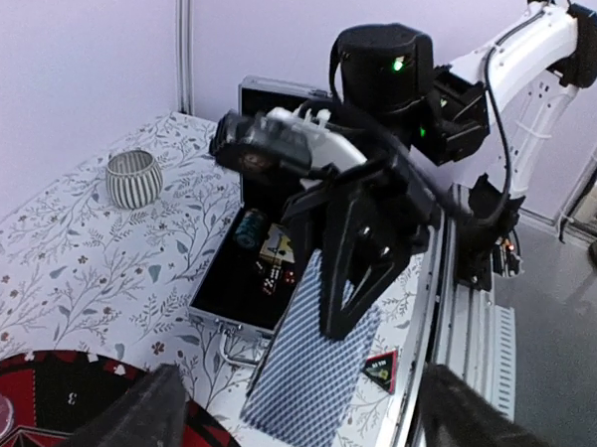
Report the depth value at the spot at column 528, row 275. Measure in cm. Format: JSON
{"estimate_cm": 52.7}
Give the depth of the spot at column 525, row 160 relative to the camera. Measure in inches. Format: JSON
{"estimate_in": 15.8}
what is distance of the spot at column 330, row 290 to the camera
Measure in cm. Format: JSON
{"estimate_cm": 18.0}
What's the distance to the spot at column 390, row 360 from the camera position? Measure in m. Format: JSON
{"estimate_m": 0.390}
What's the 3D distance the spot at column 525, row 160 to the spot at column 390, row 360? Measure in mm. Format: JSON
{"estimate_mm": 331}
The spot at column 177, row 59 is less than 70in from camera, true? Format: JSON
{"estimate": true}
